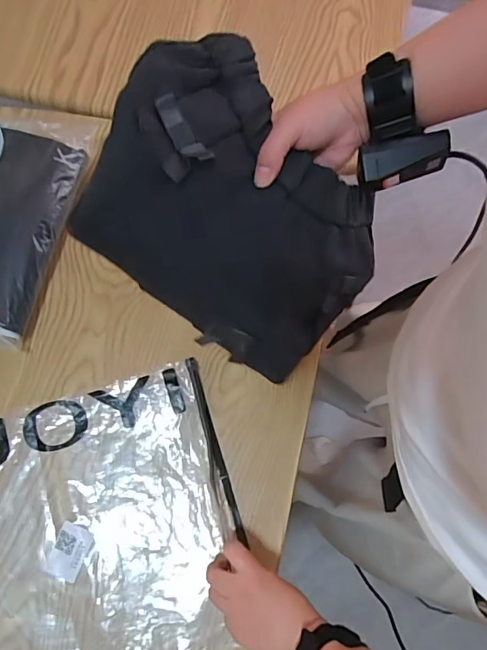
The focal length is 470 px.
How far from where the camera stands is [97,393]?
54.7 cm

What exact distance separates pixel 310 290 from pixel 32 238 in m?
0.34

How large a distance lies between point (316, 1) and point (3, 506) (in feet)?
2.67

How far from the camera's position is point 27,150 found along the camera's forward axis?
59.2cm

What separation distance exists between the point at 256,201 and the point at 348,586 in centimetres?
109.4

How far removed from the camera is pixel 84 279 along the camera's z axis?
1.955 feet

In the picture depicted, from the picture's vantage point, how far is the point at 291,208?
16.74 inches

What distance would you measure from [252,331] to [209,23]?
519 mm

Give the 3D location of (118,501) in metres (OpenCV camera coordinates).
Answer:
(-0.146, 0.206, 0.515)

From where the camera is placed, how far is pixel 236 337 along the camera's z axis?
0.44 metres

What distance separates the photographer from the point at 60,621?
0.47 m

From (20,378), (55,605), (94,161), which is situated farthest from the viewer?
(94,161)

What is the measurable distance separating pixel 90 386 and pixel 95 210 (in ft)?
0.84

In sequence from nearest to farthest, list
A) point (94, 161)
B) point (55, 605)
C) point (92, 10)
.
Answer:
1. point (55, 605)
2. point (94, 161)
3. point (92, 10)

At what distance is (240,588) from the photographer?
42.0 cm

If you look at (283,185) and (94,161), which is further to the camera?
(94,161)

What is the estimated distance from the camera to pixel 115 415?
0.54 m

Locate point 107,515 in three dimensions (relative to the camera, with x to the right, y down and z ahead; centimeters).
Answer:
(-15.7, 22.1, 50.6)

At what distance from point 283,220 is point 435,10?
5.501 ft

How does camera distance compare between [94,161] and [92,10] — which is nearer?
[94,161]

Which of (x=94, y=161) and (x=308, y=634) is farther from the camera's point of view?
(x=94, y=161)

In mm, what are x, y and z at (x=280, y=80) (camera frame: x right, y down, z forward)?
(47, -334, 712)

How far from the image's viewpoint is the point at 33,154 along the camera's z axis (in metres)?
0.59
